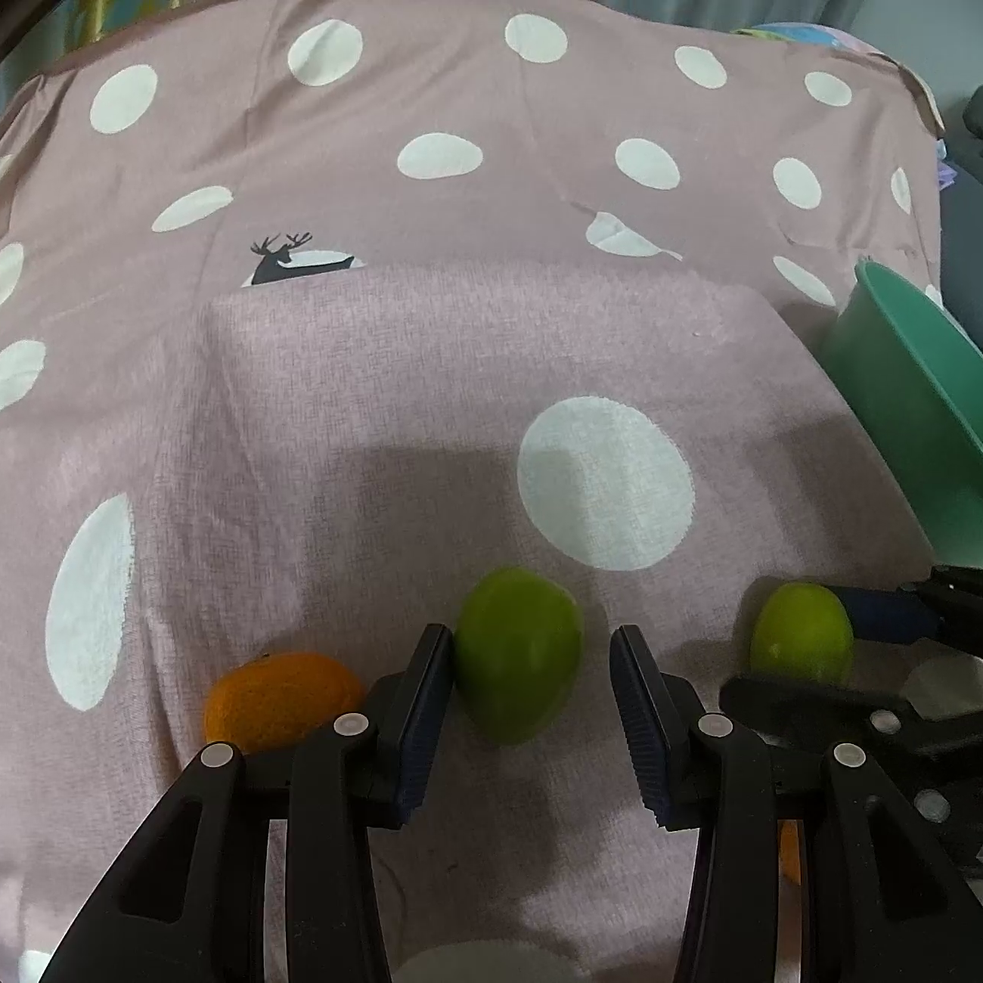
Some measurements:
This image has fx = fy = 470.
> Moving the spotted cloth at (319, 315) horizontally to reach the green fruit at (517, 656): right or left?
Right
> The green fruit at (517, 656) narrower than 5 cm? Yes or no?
Yes
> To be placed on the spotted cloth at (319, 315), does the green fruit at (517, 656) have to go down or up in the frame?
Up
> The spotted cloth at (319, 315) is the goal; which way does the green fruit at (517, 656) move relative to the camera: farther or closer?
Farther
